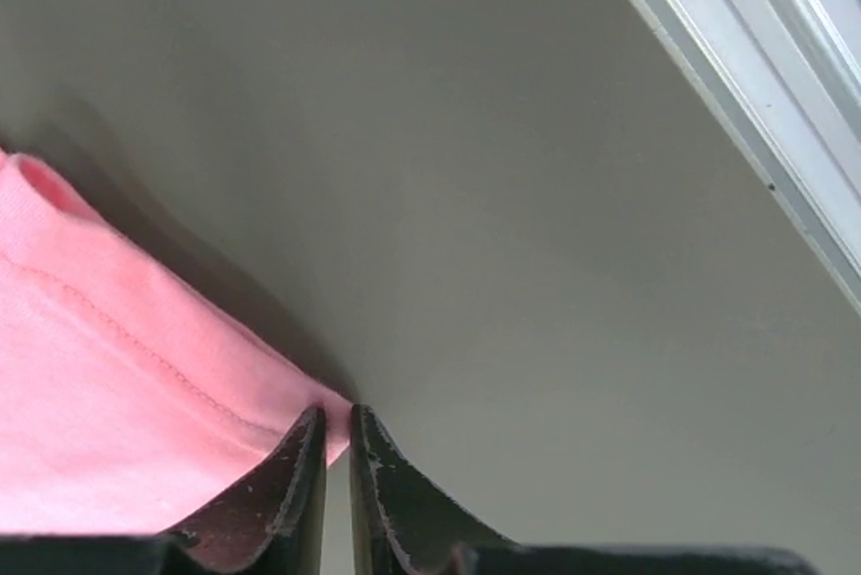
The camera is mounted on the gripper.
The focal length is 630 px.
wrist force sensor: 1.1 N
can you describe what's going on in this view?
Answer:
a dark two-fingered gripper is at the corner of a pink piece of fabric with a stitched hem. the fabric is against a plain grey surface, and a pale, silvery rail cuts across the top right corner.
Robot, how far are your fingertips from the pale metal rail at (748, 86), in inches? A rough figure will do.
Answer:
5 inches
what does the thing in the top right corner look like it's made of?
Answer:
pale metal, maybe aluminium
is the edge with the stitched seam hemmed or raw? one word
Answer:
hemmed
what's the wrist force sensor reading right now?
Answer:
1.1 N
